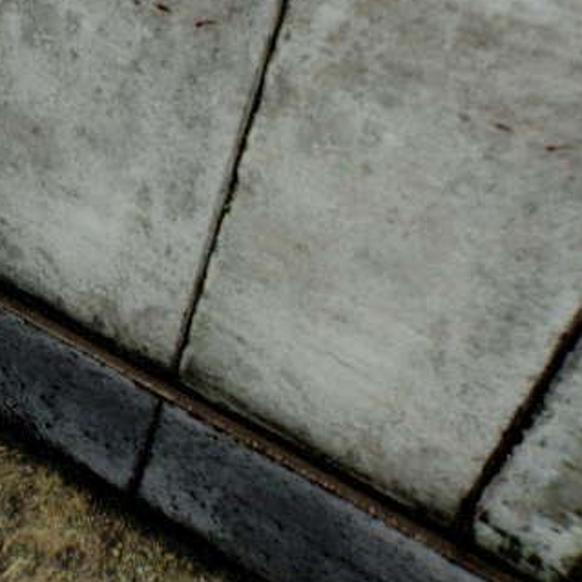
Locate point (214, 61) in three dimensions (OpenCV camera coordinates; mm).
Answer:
(-268, -804, 1912)

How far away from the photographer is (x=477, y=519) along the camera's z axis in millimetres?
2359

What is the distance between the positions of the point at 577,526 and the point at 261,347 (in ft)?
4.05

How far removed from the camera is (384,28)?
171cm

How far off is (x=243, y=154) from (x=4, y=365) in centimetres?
167

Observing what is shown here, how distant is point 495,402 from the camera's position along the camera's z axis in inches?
84.1

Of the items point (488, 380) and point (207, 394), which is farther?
point (207, 394)

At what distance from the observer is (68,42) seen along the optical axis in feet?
6.72

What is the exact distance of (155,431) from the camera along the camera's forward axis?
2.66 metres

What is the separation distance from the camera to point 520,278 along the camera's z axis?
192 cm

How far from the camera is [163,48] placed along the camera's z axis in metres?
1.95

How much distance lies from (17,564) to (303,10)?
8.32 feet

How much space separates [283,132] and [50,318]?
145 cm

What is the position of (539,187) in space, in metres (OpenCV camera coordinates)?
(0.74, -0.33, 1.79)

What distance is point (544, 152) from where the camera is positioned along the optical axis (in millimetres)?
1738

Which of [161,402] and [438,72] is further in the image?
[161,402]

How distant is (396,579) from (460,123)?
5.90 feet

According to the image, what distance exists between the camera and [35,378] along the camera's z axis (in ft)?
9.12

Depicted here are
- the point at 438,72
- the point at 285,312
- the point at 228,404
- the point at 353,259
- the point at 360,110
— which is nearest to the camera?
the point at 438,72

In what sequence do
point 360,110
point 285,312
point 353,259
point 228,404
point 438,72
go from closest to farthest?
point 438,72
point 360,110
point 353,259
point 285,312
point 228,404

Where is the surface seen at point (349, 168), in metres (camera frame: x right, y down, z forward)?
(0.19, -0.42, 1.94)

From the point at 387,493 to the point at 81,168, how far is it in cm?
175

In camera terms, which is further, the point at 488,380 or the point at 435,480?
the point at 435,480
